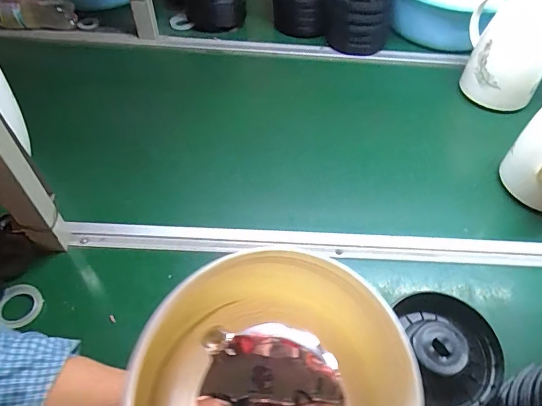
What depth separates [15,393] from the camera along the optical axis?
34.3 cm

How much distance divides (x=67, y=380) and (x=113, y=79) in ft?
1.982

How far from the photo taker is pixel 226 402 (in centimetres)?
25.0

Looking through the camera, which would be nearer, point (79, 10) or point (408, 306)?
point (408, 306)

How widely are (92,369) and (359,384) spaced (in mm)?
244

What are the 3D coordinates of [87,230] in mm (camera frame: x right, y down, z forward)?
(-263, 40, 638)

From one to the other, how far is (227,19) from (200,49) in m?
0.083

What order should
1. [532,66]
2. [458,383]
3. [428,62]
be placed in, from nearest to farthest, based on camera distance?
[458,383]
[532,66]
[428,62]

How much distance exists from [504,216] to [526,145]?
0.436ft

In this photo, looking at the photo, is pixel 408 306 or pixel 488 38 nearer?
pixel 408 306

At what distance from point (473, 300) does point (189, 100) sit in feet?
2.018

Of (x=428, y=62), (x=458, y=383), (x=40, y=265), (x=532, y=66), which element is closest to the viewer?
(x=458, y=383)

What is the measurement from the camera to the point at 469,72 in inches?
32.24

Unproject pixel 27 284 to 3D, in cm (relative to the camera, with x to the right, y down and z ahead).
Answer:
(-31.7, 10.8, 58.3)

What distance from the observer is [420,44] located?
0.872 metres

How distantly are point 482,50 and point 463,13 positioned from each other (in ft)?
0.320

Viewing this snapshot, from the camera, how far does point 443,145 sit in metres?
0.794

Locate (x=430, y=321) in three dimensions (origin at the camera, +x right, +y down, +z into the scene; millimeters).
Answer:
(193, 144, 500)

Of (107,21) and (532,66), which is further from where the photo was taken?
(107,21)

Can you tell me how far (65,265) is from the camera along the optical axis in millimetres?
613

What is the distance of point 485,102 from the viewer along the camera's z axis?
31.95 inches

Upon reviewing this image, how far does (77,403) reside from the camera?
35.2 cm

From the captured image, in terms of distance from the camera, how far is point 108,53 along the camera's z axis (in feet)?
2.719
